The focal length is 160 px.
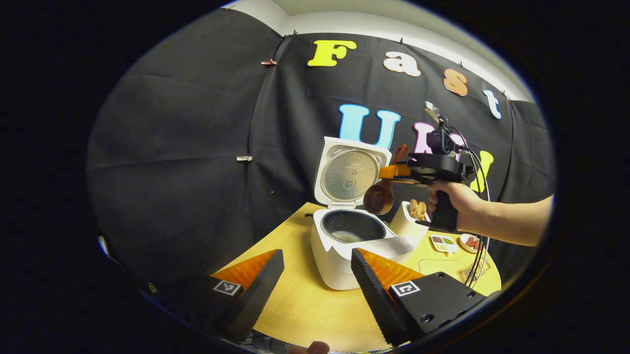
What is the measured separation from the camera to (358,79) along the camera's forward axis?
672 millimetres

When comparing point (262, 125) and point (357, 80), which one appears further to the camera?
point (262, 125)

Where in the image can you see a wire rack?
(475, 270)

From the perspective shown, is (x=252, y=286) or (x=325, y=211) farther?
(x=325, y=211)

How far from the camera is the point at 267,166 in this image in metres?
0.907

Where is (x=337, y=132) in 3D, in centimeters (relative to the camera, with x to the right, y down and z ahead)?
(11.0, -29.1, 79.0)

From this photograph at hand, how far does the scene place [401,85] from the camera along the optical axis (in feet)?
2.026

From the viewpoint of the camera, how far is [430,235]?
61.4 cm

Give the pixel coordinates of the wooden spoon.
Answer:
[380, 195]

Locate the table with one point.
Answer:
(305,305)

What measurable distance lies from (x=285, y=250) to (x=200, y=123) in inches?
27.25

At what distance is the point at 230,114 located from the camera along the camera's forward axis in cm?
65.5

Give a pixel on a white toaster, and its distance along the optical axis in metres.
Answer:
(411, 219), 0.490 metres

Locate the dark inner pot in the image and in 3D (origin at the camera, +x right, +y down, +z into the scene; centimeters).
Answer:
(352, 227), at (12.9, 19.6, 54.3)

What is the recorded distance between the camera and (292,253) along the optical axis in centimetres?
45.6

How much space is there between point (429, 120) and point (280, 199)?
1043 mm

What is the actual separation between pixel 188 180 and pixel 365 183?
0.743 meters

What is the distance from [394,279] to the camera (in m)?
0.075

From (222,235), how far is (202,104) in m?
0.820

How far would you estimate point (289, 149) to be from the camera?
2.849 ft

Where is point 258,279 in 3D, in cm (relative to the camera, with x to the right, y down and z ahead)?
(-4.0, 7.6, 8.1)

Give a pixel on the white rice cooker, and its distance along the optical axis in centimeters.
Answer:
(344,255), 27.2 centimeters
